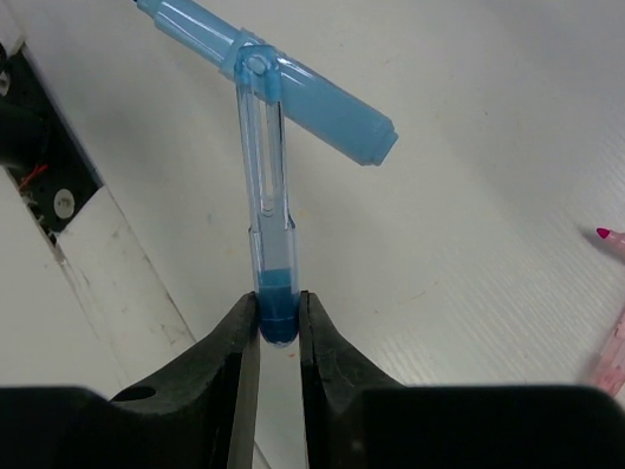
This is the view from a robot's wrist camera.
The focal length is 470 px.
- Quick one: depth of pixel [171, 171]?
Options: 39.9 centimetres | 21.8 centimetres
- 39.9 centimetres
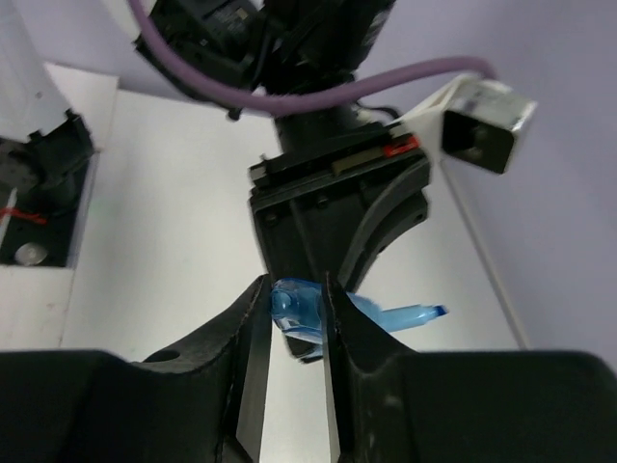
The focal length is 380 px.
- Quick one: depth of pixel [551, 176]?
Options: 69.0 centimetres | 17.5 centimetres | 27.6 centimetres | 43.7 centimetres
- 69.0 centimetres
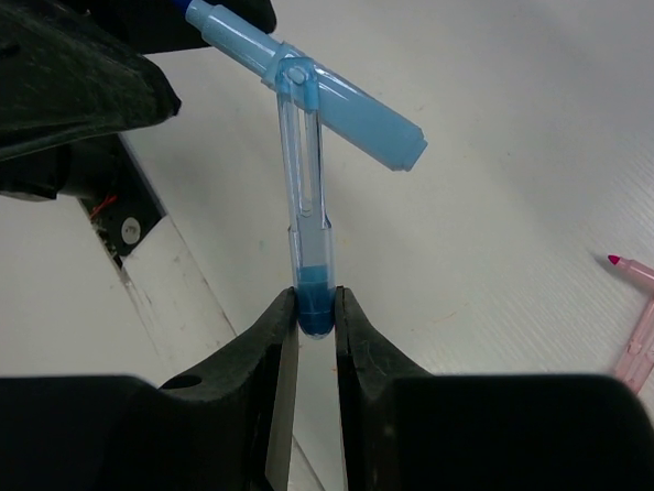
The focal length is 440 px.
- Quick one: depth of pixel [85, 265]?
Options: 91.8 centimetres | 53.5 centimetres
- 53.5 centimetres
